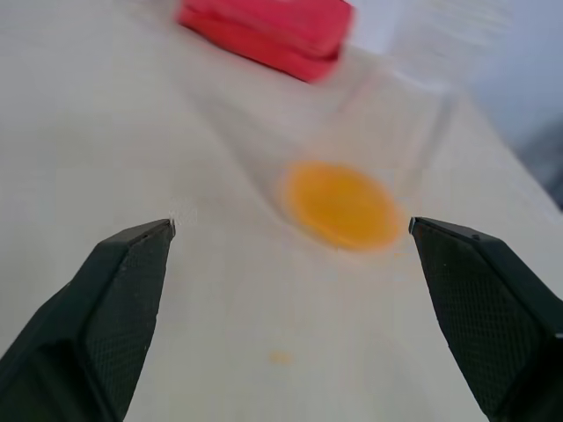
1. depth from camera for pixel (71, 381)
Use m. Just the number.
0.056
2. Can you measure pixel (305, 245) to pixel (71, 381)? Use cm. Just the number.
20.4
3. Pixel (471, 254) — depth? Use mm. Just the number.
74
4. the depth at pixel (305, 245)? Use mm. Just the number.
253
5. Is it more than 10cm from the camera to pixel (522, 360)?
No
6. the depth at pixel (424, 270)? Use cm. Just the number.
9.7
